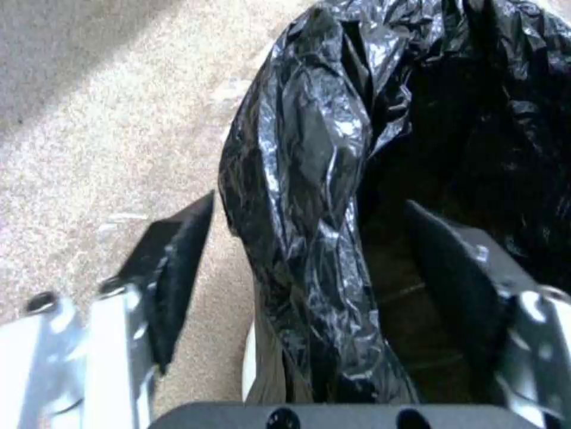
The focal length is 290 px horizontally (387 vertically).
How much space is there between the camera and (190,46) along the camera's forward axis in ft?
1.37

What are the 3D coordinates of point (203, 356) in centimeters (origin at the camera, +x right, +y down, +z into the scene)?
(-9.3, 12.4, 33.2)

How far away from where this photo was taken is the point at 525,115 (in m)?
0.17

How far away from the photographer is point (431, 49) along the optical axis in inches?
6.17

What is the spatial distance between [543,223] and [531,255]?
18 mm

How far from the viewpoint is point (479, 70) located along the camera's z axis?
0.17 m

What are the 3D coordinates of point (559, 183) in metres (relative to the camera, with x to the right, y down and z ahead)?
(0.167, -0.013, 0.175)

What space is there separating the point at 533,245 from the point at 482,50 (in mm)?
105

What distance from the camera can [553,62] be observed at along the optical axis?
0.511ft

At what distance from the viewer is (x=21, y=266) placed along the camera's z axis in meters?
0.31

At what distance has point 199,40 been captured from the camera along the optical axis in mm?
425

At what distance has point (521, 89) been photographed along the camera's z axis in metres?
0.17

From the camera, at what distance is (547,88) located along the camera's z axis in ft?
0.53

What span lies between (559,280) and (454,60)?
0.13 m

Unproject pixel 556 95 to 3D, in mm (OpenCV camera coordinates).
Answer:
(151, -48, 160)
